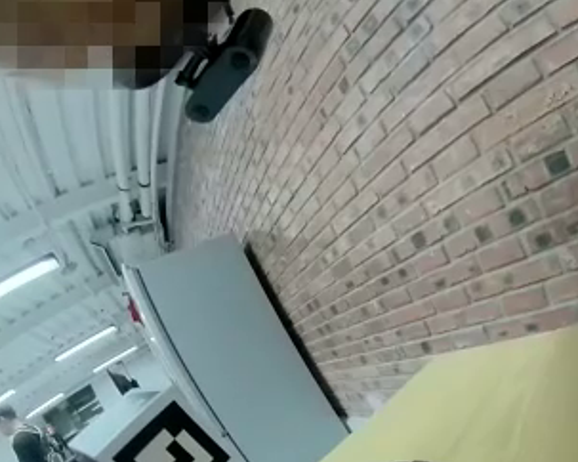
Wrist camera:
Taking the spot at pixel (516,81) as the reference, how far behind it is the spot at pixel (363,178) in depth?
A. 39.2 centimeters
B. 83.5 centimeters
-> A
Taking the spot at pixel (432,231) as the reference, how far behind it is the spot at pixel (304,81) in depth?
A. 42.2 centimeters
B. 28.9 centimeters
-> B
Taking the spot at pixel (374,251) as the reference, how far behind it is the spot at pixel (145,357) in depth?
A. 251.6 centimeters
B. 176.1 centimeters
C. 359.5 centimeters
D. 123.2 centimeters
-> A
